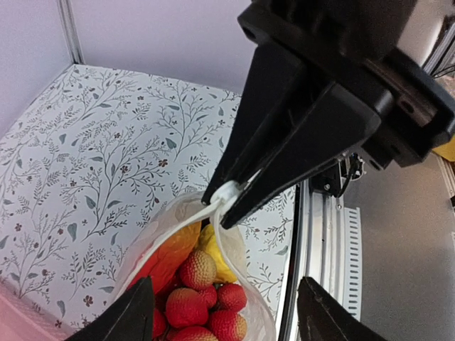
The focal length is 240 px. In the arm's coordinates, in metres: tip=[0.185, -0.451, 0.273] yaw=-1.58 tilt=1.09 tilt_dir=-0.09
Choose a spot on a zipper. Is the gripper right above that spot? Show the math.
Zipper: pixel (227, 192)
Where the gripper would land: (206, 306)
Offset right in the picture ~ -0.001 m
Offset up in the picture ~ 0.039 m
Picture right, in the arm's axes = (cos(yaw), sin(yaw)) = (cos(-1.58), sin(-1.58)) = (-0.009, -1.000)
Picture up, in the arm's axes = (-sin(yaw), cos(yaw)) = (1.000, -0.009)
Move = offset right * picture right + offset up * picture up = -0.001 * (-0.009, -1.000) + 0.039 * (1.000, -0.009) = (0.039, 0.001) m
Target = tip + move = (0.185, -0.451) + (0.039, 0.001) = (0.224, -0.450) m
Distance to move = sqrt(0.039**2 + 0.001**2) = 0.039 m
Lined up (within 0.02 m)? 0.039 >= 0.02, so no
